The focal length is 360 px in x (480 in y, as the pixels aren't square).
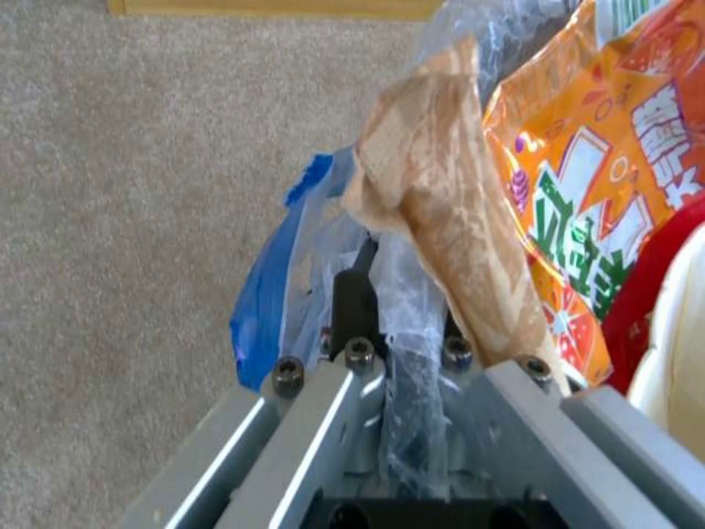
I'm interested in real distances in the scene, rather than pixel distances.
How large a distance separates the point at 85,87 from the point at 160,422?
0.295 metres

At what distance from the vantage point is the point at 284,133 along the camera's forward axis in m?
0.501

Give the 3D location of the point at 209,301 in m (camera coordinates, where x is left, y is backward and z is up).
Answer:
(0.160, -0.403, -0.029)

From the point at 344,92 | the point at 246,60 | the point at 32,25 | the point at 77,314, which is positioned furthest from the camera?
the point at 344,92

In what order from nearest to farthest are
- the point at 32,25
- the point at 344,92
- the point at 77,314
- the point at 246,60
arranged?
the point at 77,314 < the point at 32,25 < the point at 246,60 < the point at 344,92

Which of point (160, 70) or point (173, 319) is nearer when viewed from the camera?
point (173, 319)

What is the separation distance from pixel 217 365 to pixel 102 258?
14.4 cm

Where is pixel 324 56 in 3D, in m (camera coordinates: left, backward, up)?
(0.043, -0.567, 0.250)

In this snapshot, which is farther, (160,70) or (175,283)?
(160,70)

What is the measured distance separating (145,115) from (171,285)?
16.2 cm

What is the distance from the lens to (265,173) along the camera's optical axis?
0.472m

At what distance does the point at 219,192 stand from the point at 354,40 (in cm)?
32.2

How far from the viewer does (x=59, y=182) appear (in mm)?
369

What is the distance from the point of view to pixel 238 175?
1.495 ft

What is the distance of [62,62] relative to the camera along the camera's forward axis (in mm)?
399

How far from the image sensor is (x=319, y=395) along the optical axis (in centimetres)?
8.2

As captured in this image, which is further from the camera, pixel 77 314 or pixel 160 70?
pixel 160 70

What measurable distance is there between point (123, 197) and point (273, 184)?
17.2 cm

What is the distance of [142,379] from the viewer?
0.357m

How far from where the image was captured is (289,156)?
19.48 inches

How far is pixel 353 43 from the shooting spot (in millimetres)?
603

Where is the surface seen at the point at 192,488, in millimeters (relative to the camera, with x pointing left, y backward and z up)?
(30, -66, -31)

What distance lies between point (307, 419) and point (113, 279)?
376 millimetres
